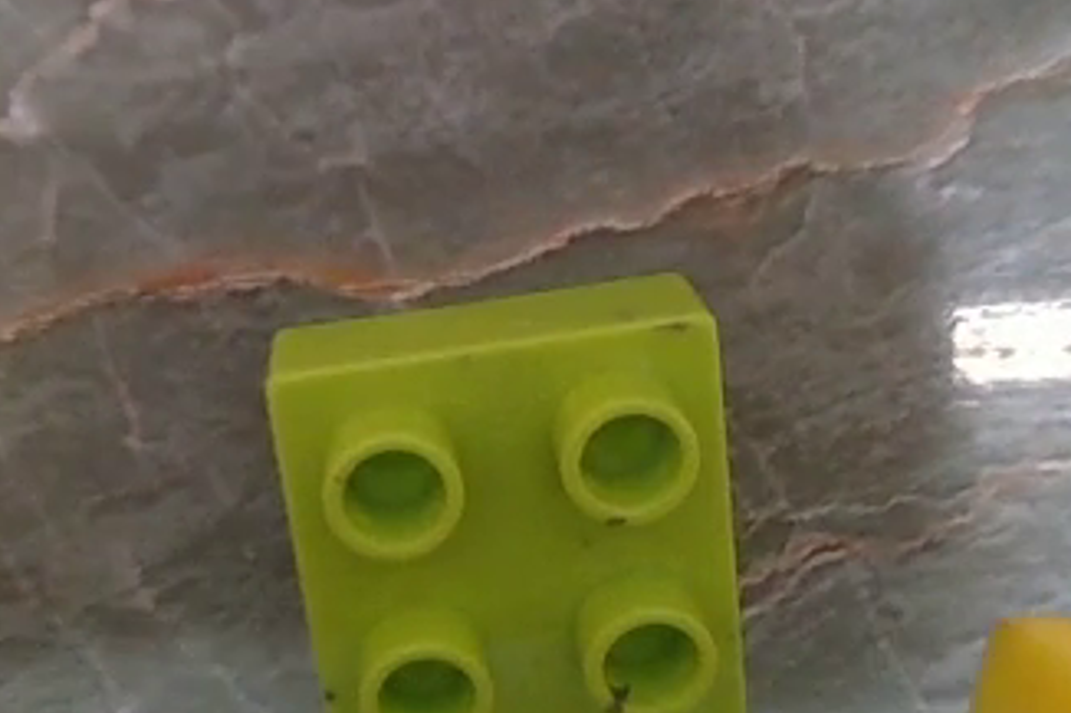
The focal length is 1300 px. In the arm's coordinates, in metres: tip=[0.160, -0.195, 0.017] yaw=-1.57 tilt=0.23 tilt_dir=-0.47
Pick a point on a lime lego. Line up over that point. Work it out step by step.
Lime lego: pixel (524, 625)
Going straight down, the gripper lands at: (456, 678)
Error right in the image ≈ 0.005 m
Error up in the image ≈ 0.004 m
Image right, in the arm's axes = (cos(yaw), sin(yaw)) = (cos(-1.57), sin(-1.57)) = (0.001, -1.000)
Image up, in the arm's axes = (-sin(yaw), cos(yaw)) = (1.000, 0.001)
Move = error right × image right + error up × image up = 0.005 × (0.001, -1.000) + 0.004 × (1.000, 0.001) = (0.004, -0.005) m
New position = tip + move = (0.160, -0.195) + (0.004, -0.005) = (0.164, -0.200) m
Length of the move = √(0.004² + (-0.005)²) = 0.006 m
Lined up already (within 0.02 m)? 0.006 < 0.02, so yes
